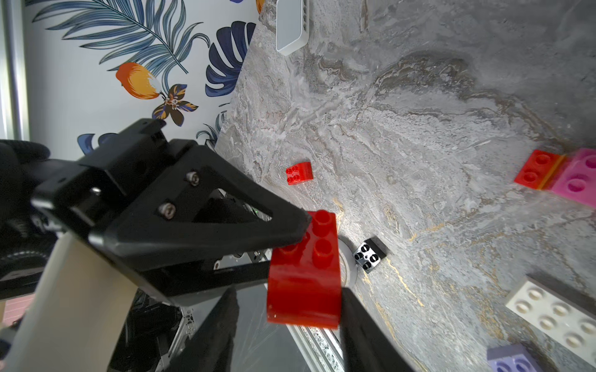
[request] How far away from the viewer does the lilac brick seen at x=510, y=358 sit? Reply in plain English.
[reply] Around 7.8 in.
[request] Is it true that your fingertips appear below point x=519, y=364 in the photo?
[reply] No.
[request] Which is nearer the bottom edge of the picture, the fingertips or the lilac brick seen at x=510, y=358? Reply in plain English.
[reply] The lilac brick seen at x=510, y=358 is closer to the bottom edge than the fingertips.
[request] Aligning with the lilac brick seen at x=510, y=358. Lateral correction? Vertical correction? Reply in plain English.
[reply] I'd say 8.3 in right and 5.6 in down.
